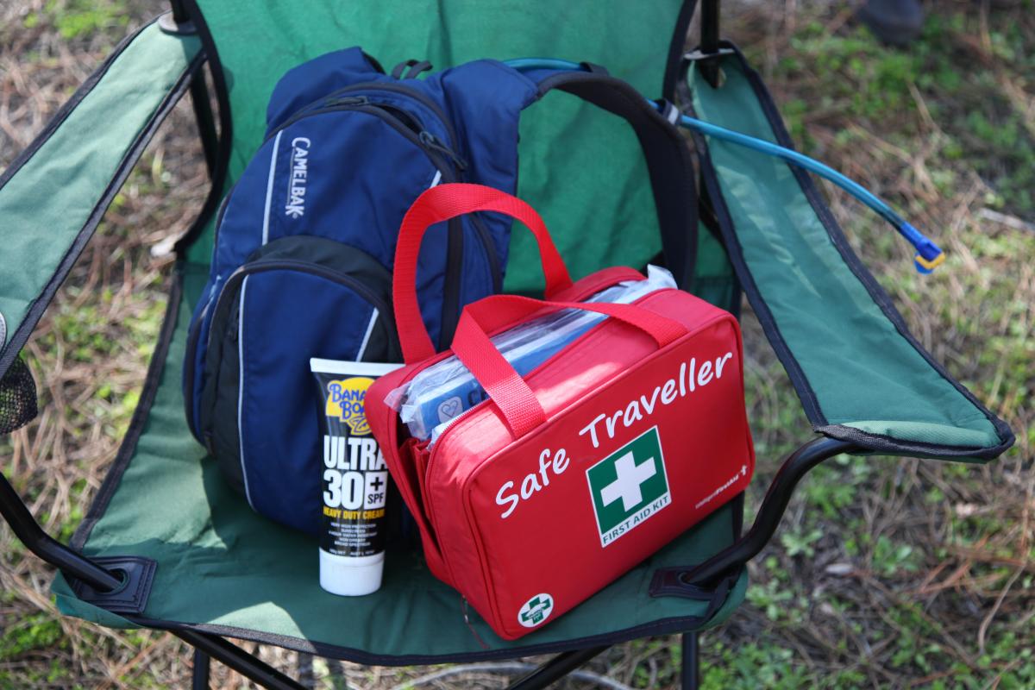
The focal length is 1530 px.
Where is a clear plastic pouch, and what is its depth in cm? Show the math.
Location: (517, 348)
Edge pixels: (399, 417), (667, 270)
Size in the image = sqrt((667 - 399)**2 + (417 - 270)**2) = 306 px
Physical size ~ 19.7 cm
Distance from the camera = focal length * physical size / size in the image = 1530 * 19.7 / 306 = 98.5 cm
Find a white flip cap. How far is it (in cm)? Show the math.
Location: (351, 573)
Edge pixels: (320, 573), (381, 573)
Size in the image = 381 - 320 = 61 px
Physical size ~ 4.1 cm
Distance from the camera = focal length * physical size / size in the image = 1530 * 4.1 / 61 = 102.8 cm
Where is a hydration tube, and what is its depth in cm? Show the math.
Location: (787, 154)
Edge pixels: (504, 61), (942, 254)
Size in the image = sqrt((942 - 504)**2 + (254 - 61)**2) = 479 px
Physical size ~ 35.8 cm
Distance from the camera = focal length * physical size / size in the image = 1530 * 35.8 / 479 = 114.4 cm
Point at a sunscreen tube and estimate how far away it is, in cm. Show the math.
Location: (351, 480)
Edge pixels: (347, 362), (355, 596)
Size in the image = sqrt((355 - 347)**2 + (596 - 362)**2) = 234 px
Physical size ~ 15.5 cm
Distance from the camera = focal length * physical size / size in the image = 1530 * 15.5 / 234 = 101.3 cm
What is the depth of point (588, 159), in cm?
123.6
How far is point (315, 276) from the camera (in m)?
1.02
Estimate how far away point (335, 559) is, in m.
1.02
